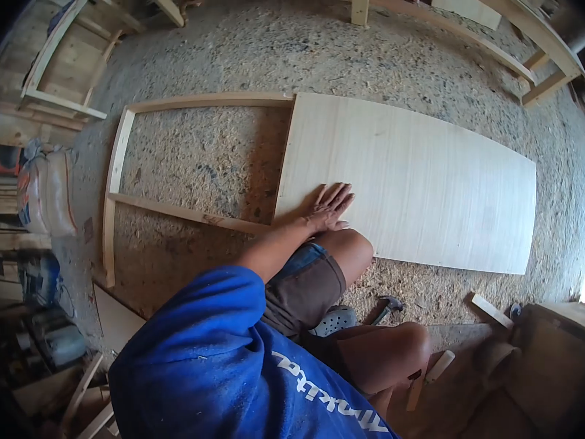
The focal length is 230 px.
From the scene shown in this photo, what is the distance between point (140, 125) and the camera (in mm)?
860

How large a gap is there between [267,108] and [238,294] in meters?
0.70

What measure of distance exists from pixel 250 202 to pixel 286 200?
0.528ft

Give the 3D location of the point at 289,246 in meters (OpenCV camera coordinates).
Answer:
(-0.005, 0.055, 0.457)

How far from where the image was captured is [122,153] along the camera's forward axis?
0.83 meters

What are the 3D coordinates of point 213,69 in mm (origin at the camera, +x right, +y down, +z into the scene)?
(-350, -650, 772)

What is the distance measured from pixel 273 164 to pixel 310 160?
0.15 meters

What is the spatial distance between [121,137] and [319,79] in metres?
0.95

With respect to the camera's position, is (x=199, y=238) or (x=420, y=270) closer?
(x=420, y=270)

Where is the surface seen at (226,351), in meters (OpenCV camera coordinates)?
(-0.057, 0.112, 0.161)

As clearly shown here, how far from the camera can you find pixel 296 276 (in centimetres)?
46.0

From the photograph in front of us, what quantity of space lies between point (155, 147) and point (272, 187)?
24.03 inches

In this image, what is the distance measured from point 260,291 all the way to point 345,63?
84.2cm

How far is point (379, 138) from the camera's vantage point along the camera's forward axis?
616mm

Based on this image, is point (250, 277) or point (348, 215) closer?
point (250, 277)

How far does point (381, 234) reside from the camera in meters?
0.63

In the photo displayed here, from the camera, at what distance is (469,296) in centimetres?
64.2

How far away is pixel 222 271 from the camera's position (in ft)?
0.95

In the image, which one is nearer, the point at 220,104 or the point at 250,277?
the point at 250,277

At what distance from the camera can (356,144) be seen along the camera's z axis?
2.059 feet

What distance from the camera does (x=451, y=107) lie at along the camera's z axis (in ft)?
2.07
